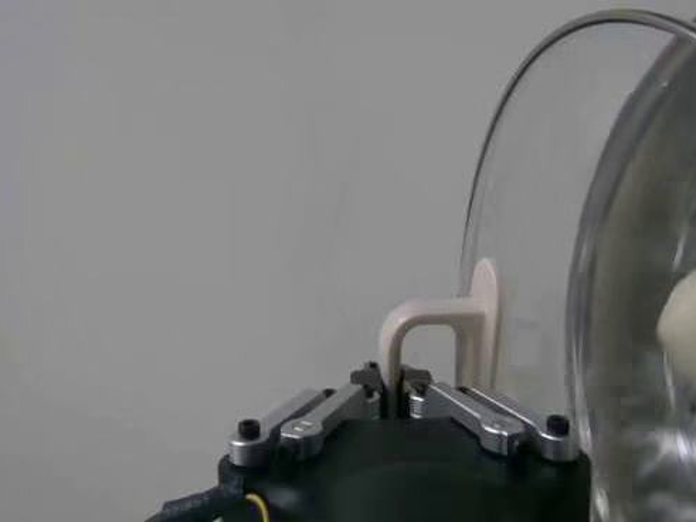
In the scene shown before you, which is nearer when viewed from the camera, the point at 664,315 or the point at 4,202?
the point at 664,315

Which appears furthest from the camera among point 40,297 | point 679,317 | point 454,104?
point 40,297

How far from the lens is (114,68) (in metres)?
0.561

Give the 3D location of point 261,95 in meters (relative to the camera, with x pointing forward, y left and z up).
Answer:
(0.546, 0.100, 0.191)

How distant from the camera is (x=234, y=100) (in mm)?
549

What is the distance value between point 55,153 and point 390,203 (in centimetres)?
40.5

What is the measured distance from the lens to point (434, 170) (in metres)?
0.529

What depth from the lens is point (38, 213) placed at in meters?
0.570

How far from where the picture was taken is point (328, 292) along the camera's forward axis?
21.30 inches

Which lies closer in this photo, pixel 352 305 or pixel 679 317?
pixel 679 317

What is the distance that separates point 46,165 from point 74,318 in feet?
0.612

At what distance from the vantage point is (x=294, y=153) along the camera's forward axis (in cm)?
54.3

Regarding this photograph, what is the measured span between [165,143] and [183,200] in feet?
0.231

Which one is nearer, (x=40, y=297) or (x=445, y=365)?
(x=445, y=365)

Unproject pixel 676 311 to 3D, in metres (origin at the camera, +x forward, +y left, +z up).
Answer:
(0.258, -0.189, -0.029)

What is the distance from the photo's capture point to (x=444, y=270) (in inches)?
20.82

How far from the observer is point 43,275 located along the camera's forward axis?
0.571 metres

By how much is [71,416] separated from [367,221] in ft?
1.406

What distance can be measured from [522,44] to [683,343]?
0.399 meters

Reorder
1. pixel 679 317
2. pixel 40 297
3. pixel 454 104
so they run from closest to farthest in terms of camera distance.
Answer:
1. pixel 679 317
2. pixel 454 104
3. pixel 40 297

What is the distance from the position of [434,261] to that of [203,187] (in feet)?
0.928

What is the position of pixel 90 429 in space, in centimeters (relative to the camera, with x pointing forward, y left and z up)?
(56.9, 31.2, -20.3)

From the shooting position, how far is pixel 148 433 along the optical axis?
563mm
